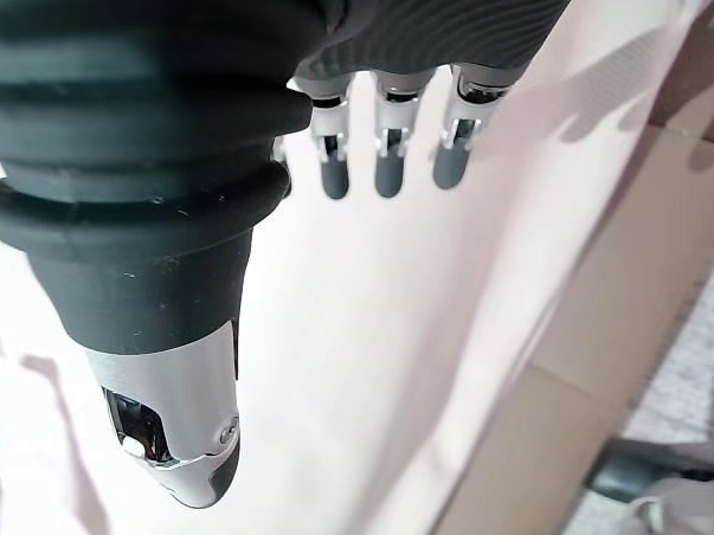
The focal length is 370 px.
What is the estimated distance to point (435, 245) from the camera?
23.1cm

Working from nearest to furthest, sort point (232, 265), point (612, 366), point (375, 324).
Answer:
1. point (232, 265)
2. point (375, 324)
3. point (612, 366)

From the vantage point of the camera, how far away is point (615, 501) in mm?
425

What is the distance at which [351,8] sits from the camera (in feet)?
0.216

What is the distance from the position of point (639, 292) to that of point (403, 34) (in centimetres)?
31.3

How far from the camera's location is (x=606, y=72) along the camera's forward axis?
256 millimetres

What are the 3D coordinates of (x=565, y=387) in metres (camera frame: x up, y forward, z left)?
(-0.097, 0.307, -0.166)

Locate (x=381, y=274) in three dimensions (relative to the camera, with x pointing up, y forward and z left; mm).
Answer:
(-4, 227, -15)

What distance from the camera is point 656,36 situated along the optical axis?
10.37 inches

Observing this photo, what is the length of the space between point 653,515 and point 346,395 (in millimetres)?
369

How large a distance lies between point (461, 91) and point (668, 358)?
48.4cm

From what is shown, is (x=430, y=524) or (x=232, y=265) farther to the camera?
(x=430, y=524)

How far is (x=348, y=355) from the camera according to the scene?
0.224 m

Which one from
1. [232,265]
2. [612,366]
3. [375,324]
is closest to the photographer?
[232,265]

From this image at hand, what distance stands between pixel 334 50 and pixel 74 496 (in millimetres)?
303

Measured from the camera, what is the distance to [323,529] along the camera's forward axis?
8.86 inches

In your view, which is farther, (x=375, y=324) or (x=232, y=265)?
(x=375, y=324)

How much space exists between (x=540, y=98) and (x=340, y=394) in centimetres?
21.7

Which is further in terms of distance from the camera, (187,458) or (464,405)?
(464,405)

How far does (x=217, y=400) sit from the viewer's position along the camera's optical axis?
0.064 metres

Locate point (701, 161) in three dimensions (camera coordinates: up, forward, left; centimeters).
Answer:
(8.4, 31.8, -27.3)

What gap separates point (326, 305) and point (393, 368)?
0.057 m

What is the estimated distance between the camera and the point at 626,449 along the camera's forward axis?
43.7 cm
